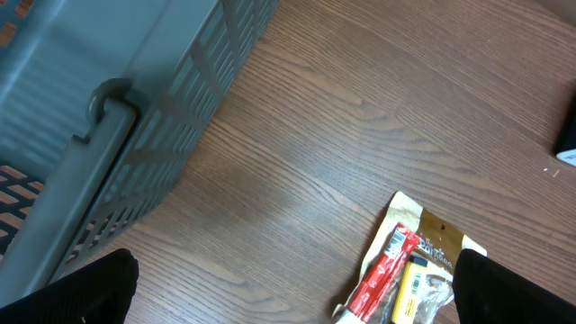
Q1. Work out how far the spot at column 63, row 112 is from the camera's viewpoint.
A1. 0.345 m

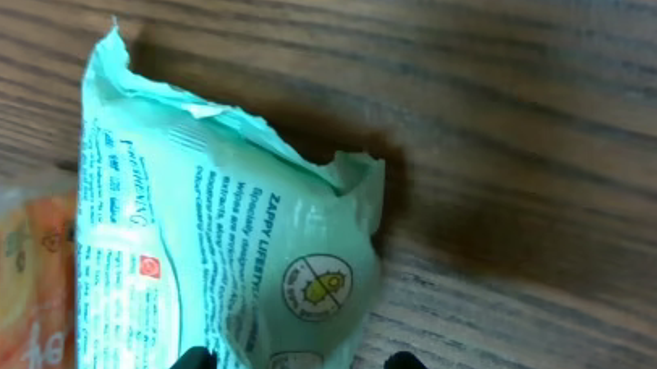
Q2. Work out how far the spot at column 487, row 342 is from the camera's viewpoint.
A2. 0.119 m

